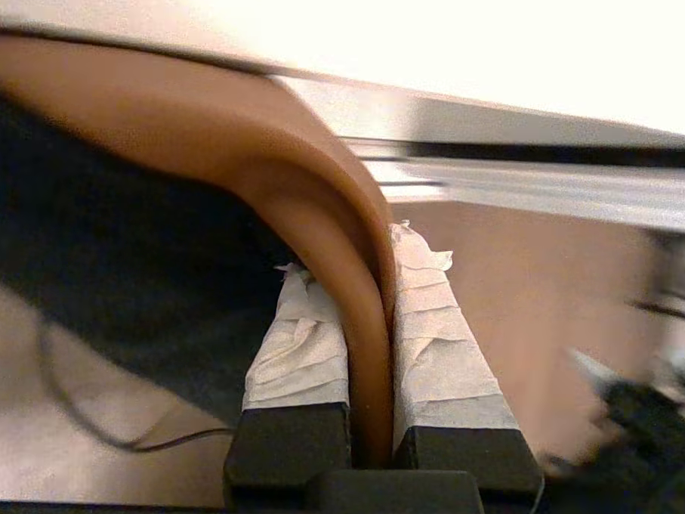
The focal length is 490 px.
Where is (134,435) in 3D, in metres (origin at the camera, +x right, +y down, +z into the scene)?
(-0.303, 0.259, 0.689)

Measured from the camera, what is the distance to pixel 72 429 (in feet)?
2.06

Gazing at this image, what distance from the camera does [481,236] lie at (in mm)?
1243

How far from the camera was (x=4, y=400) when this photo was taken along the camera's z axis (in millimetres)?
572

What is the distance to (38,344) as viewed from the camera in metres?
0.59

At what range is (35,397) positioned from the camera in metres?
0.59

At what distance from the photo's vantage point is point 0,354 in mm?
567

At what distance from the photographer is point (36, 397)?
1.958 ft

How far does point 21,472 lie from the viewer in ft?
1.93

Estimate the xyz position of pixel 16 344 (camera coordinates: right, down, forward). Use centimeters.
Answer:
(-40.6, 10.9, 57.9)

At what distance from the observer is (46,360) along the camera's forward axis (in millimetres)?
603

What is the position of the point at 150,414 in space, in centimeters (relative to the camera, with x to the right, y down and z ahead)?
(-28.5, 23.3, 70.3)
